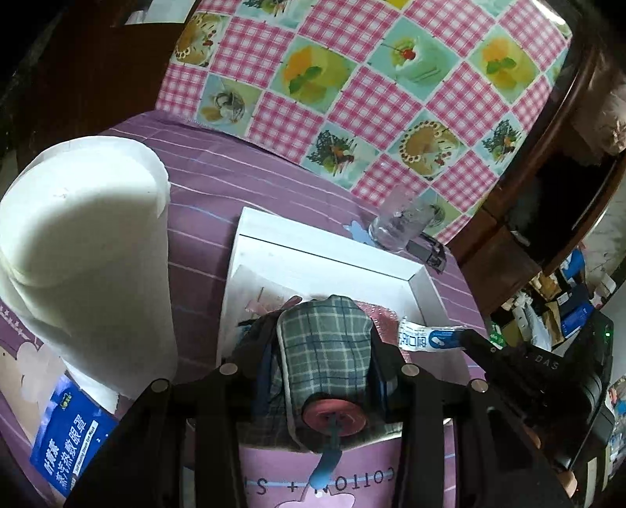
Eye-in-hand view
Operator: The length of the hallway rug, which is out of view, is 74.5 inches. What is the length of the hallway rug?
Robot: The hallway rug is 74.5 inches long.
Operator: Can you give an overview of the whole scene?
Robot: A table with a striped purple covering and a pink checked covering holds an open white box, a large white roll, a clear glass and a blue packet. Black gripper parts are in the foreground, with a plaid fabric item between them. Dark wooden furniture and a cluttered pile of items are visible to the right.
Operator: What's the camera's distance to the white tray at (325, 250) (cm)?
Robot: 29 centimetres
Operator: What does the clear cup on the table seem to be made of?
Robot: Glass or clear plastic
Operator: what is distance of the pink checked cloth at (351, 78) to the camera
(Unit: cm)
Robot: 31 centimetres
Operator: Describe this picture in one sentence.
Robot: A black gripper reaches over a white box holding a plaid fabric item on a table covered with purple and pink checked cloths.
